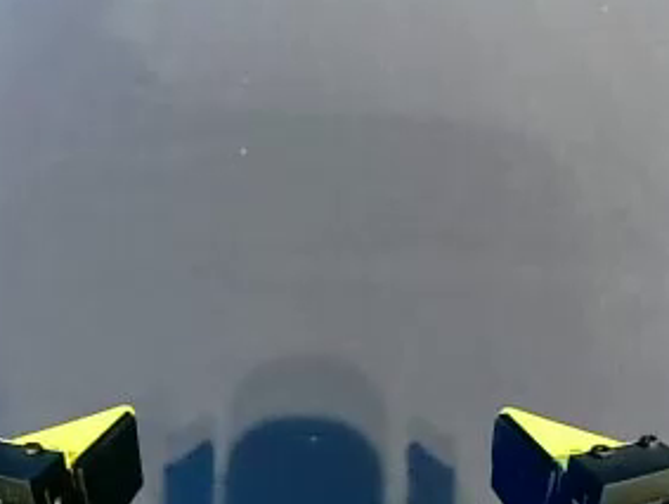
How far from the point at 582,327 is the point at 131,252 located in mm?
227

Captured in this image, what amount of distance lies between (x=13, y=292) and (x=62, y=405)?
67mm

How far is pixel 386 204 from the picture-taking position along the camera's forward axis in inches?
9.52

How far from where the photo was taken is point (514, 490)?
0.310ft

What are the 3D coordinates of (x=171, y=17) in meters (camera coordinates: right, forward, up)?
(-0.103, 0.278, 0.148)

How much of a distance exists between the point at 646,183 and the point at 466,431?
179 millimetres

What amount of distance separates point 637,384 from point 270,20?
292 mm

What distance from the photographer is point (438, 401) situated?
0.213m

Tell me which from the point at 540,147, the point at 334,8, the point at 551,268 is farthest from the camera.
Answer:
the point at 334,8

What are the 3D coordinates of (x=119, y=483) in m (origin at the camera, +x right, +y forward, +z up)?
(-0.045, 0.091, -0.050)

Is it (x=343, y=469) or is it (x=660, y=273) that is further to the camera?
(x=660, y=273)

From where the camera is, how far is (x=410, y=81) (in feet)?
0.872

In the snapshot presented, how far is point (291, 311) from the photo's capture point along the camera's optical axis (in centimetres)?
22.4

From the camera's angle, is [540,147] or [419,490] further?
[540,147]

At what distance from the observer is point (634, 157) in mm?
257

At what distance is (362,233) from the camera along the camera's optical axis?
9.31 inches

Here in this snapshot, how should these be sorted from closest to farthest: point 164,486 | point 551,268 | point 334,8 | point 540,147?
point 164,486 < point 551,268 < point 540,147 < point 334,8

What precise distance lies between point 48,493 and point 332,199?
7.66 inches

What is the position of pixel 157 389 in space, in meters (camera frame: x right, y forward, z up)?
(-0.080, 0.210, -0.063)

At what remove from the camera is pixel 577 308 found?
228 mm

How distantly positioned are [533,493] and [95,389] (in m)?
0.196

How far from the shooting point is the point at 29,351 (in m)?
0.211

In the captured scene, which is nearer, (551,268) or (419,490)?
(419,490)
